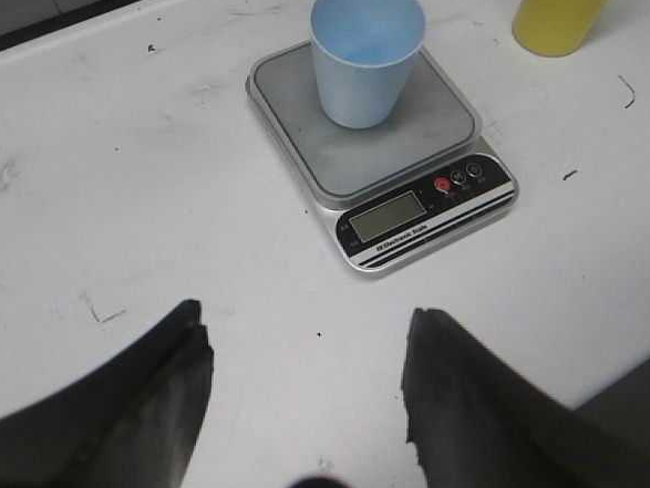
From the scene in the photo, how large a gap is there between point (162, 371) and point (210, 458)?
11.10 inches

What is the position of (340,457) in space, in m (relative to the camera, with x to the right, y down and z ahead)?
(0.010, 0.133, 0.348)

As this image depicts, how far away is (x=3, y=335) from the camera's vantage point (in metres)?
0.37

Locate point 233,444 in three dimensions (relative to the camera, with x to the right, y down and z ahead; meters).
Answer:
(-0.058, 0.126, 0.349)

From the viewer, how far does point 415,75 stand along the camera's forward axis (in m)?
0.43

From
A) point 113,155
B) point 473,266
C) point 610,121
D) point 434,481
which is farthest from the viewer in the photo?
point 610,121

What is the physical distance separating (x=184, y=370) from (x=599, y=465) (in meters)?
0.07

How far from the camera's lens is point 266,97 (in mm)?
417

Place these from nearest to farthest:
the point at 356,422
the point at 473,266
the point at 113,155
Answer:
the point at 356,422, the point at 473,266, the point at 113,155

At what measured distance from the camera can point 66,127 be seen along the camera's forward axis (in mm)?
444

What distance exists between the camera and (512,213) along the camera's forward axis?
1.389ft

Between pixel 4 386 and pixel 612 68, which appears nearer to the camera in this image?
pixel 4 386

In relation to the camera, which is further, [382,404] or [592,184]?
[592,184]

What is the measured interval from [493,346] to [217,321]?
0.19 m

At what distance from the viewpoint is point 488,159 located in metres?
0.42

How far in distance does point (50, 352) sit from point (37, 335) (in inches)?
0.63

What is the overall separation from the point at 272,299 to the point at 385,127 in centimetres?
15.3

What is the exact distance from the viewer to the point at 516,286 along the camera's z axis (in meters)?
0.40

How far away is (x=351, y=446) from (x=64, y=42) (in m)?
0.42

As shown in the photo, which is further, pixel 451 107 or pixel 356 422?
pixel 451 107

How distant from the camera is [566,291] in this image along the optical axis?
0.40 metres

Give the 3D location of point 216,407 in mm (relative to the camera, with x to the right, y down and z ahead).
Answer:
(-70, 106, 358)

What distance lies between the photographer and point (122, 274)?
15.48 inches
